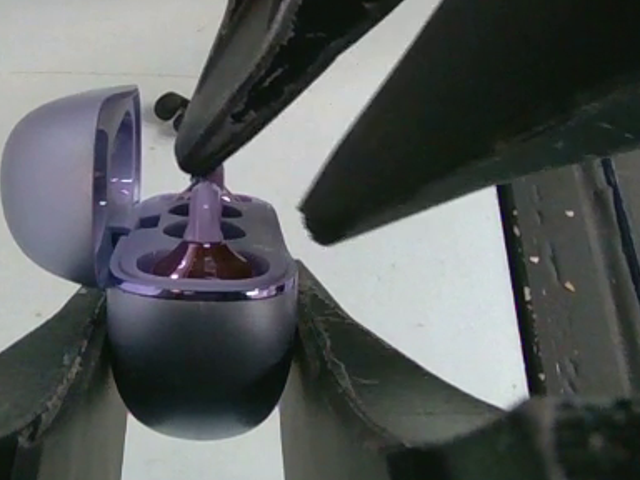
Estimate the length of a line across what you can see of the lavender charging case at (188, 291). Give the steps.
True size ≈ 5.4 cm
Opposite edges: (60, 99), (269, 412)
Apparent size = √((269 - 60)² + (412 - 99)²) = 376 px
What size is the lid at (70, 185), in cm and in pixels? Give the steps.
True size ≈ 2.6 cm
Opposite edges: (70, 95), (70, 279)
Apparent size = 279 - 95 = 184 px
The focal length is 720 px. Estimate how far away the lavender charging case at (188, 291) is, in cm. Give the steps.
Depth = focal length · true size / apparent size = 720 · 5.4 / 376 = 10.3 cm
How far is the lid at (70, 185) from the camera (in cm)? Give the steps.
Depth = focal length · true size / apparent size = 720 · 2.6 / 184 = 10.2 cm
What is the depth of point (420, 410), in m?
0.072
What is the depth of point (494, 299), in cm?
36.1
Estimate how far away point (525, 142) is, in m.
0.099
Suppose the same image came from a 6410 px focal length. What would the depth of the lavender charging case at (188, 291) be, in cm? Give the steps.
Depth = focal length · true size / apparent size = 6410 · 5.4 / 376 = 92.1 cm
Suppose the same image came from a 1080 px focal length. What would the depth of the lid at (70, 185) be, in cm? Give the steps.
Depth = focal length · true size / apparent size = 1080 · 2.6 / 184 = 15.3 cm
